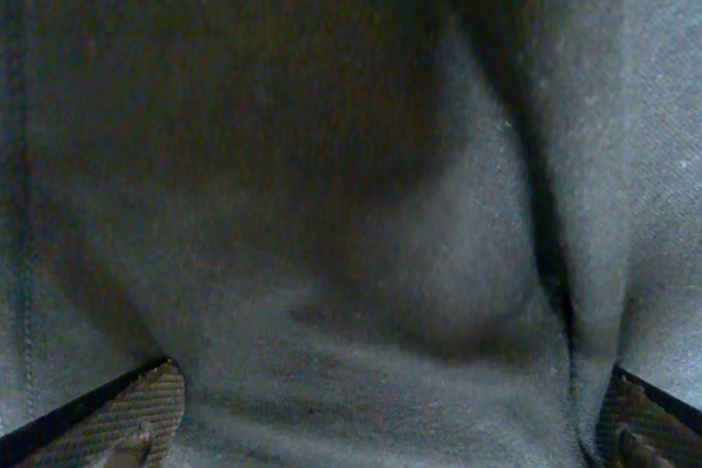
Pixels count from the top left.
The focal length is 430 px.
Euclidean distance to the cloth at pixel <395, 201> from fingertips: 4.2 cm
